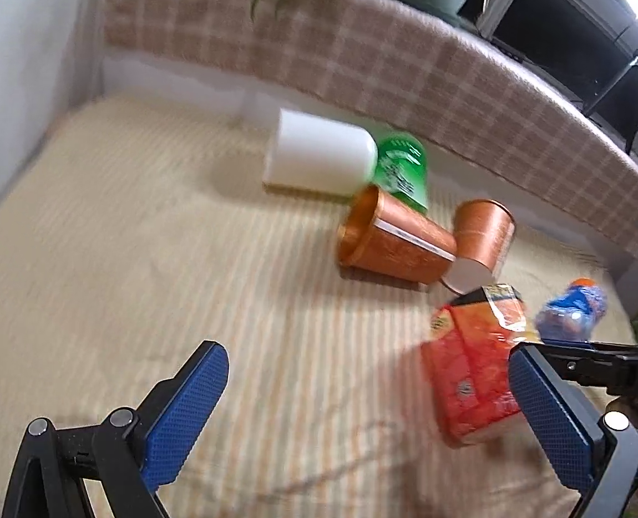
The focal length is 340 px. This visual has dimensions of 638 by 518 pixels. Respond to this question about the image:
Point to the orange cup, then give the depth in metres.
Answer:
[481, 236], 0.296 metres

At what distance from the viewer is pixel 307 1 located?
276 mm

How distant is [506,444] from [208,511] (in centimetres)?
23.1

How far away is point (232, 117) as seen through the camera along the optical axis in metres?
0.387

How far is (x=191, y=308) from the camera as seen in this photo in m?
0.228

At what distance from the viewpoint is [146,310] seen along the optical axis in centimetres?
21.4

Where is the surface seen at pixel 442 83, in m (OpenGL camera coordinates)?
(0.132, 0.195, -0.324)

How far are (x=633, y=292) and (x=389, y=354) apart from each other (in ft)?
2.470

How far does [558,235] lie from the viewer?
459mm

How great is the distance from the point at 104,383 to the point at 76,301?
6.4cm

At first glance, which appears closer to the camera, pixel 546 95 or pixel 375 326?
pixel 375 326

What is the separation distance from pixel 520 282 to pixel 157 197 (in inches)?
16.10

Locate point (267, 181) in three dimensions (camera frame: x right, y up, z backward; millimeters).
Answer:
(-50, 73, -316)

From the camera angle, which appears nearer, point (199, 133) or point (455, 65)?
point (455, 65)

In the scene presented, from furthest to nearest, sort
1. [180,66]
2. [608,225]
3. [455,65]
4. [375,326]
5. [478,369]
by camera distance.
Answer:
1. [608,225]
2. [180,66]
3. [455,65]
4. [375,326]
5. [478,369]

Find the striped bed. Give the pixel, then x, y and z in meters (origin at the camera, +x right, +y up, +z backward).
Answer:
(140, 254), at (-0.139, 0.002, -0.239)

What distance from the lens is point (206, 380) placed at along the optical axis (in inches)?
3.80

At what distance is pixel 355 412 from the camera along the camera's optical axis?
0.703ft

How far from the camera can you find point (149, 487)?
0.058 meters

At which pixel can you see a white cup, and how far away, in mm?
(317, 156), 296 mm
